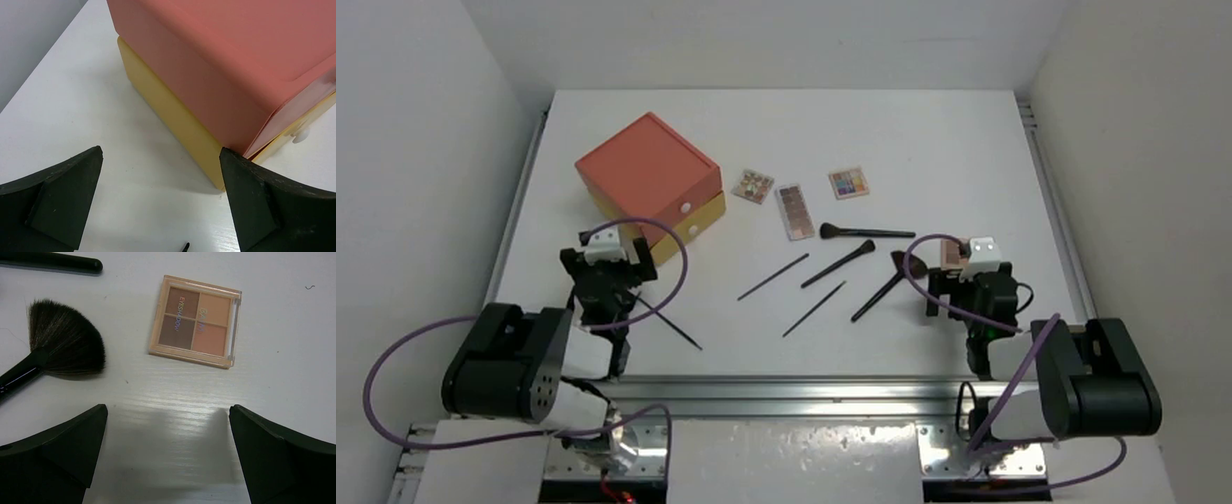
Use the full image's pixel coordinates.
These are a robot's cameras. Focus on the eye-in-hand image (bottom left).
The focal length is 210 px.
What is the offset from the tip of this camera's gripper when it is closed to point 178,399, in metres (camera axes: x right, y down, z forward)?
(0.008, -0.007, 0.011)

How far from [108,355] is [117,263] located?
3.40 inches

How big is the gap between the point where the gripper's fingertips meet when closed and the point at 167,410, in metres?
0.008

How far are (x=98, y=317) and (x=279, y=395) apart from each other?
0.162m

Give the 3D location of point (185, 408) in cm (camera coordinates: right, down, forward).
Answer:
(1.1, 2.1, 15.9)

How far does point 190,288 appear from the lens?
17.8cm

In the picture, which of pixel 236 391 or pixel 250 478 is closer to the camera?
pixel 250 478

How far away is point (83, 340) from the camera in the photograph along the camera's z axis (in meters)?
0.151

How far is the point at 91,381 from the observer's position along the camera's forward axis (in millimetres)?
157

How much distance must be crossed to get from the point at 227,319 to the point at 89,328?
0.364ft

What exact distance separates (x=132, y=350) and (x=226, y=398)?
0.084 m

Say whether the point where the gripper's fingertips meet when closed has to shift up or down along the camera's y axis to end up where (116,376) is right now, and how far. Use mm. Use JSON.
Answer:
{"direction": "up", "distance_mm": 25}

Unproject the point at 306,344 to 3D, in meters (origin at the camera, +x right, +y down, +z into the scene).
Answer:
(0.118, -0.031, 0.179)

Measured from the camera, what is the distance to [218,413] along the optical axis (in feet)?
0.524

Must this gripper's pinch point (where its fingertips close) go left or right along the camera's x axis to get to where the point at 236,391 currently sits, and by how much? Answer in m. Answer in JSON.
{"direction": "right", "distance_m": 0.054}

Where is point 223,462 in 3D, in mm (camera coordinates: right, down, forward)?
(38, 61, 152)

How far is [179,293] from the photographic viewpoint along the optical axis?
175mm

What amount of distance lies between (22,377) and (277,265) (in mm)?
238

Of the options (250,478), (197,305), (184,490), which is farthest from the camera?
(197,305)

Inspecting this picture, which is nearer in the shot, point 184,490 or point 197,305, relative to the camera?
point 184,490

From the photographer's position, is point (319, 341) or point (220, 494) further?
point (319, 341)

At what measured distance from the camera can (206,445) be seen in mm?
154

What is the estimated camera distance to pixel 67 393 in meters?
0.154

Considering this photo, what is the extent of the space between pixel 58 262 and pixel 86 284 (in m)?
0.027

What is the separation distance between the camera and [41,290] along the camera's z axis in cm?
17.0

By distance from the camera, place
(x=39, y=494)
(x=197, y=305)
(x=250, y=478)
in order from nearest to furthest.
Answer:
(x=39, y=494) → (x=250, y=478) → (x=197, y=305)

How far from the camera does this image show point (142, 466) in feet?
0.483
